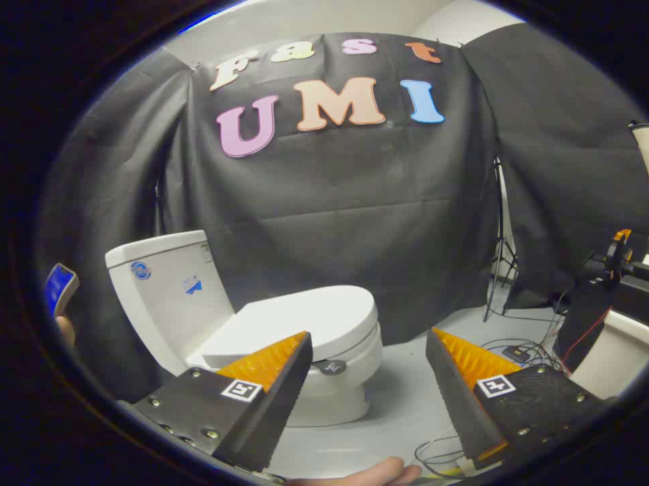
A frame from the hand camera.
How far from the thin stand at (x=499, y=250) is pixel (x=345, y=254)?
Close to 0.834 m.
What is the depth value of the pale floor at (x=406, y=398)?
0.508 m.
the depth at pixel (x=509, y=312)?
Pixel (x=509, y=312) sits about 0.828 m away.
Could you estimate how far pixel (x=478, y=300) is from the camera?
It's 0.978 m away.
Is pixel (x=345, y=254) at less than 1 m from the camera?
yes
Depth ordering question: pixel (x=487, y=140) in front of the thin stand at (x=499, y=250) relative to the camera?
yes
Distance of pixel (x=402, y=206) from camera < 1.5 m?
yes
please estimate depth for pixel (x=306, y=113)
Looks like 0.784 m.
